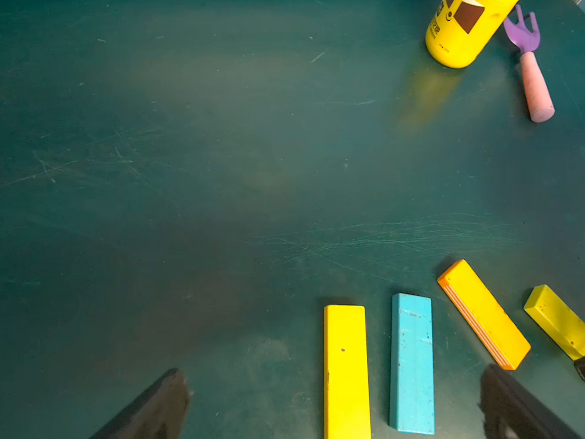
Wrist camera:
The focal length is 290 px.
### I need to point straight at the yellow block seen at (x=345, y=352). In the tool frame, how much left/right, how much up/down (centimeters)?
0.8 centimeters right, 9.8 centimeters down.

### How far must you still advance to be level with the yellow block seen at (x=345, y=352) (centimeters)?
Around 7.7 centimeters.

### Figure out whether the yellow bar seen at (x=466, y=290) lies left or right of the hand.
Right.

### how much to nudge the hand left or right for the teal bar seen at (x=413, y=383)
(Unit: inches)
2.2 inches right.

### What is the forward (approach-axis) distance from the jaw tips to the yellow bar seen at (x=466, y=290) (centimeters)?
Around 12.5 centimeters.

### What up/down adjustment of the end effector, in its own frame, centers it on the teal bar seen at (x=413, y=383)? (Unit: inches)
4.6 inches down.

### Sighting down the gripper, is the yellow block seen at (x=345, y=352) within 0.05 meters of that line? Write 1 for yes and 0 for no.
0

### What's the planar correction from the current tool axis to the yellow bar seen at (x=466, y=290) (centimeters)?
11.1 centimeters right, 8.9 centimeters down.

